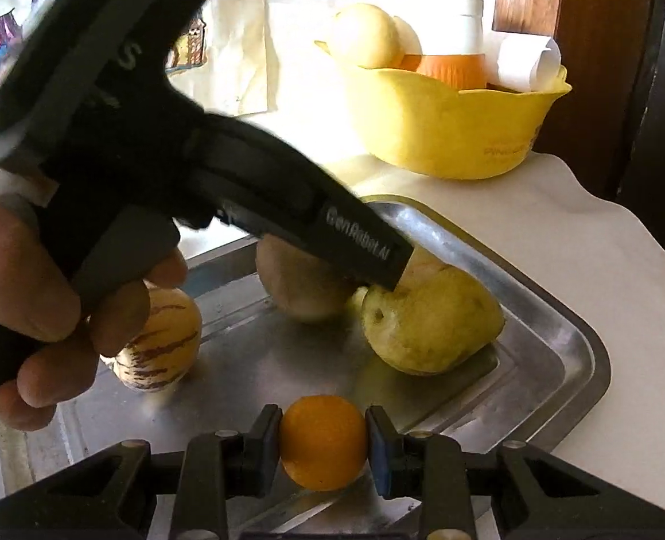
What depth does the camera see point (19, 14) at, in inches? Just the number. 9.0
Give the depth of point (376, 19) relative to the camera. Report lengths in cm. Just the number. 25.9
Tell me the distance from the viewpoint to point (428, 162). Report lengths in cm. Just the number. 32.1
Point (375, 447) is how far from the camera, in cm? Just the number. 11.0
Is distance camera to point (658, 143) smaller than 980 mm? yep
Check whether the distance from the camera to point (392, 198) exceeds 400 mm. nope
